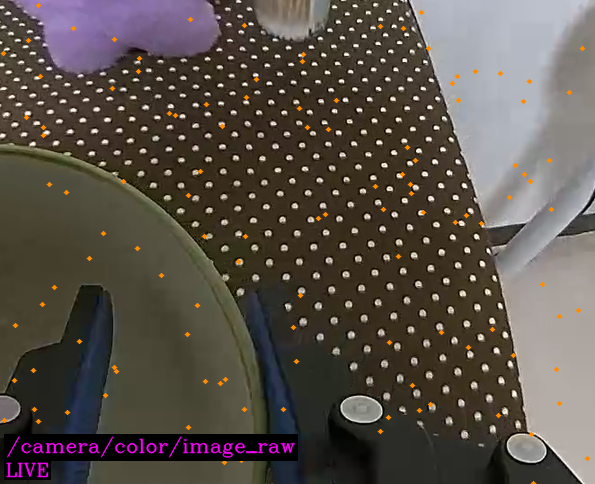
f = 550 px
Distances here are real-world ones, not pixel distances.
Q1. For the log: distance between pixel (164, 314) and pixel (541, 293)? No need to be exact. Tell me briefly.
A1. Roughly 1153 mm in a straight line.

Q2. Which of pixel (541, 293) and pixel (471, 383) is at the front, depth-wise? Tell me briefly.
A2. That's pixel (471, 383).

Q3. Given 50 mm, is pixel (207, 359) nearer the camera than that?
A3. No.

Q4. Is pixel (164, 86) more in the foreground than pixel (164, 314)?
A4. No.

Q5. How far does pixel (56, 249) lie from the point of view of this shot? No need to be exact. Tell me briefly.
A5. I'd say 121 mm.

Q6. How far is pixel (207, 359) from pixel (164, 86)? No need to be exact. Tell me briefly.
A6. 284 mm or so.

